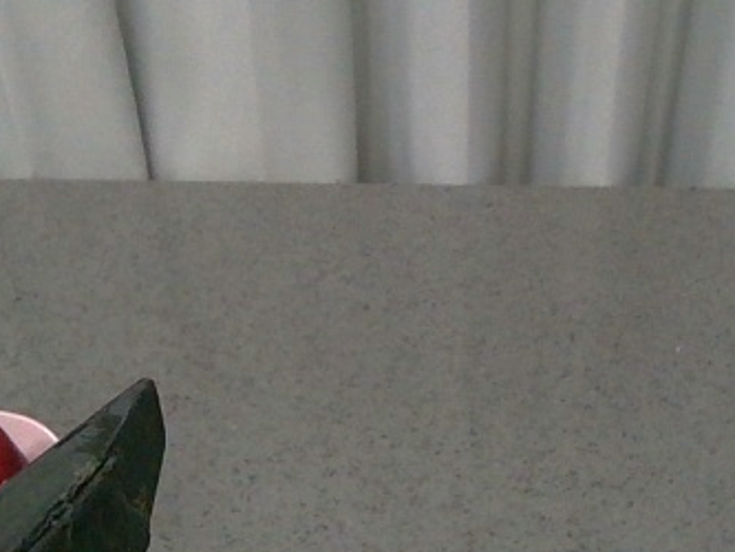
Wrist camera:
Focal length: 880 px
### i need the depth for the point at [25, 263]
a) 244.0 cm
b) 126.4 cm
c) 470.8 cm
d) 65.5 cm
d

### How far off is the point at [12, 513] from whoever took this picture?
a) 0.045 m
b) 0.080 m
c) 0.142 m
b

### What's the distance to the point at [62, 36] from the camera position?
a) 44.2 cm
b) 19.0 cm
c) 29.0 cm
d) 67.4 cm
d

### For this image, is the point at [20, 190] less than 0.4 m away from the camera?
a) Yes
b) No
b

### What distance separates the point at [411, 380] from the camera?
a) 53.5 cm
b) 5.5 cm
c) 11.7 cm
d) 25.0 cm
a

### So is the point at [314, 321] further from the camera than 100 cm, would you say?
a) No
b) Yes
a

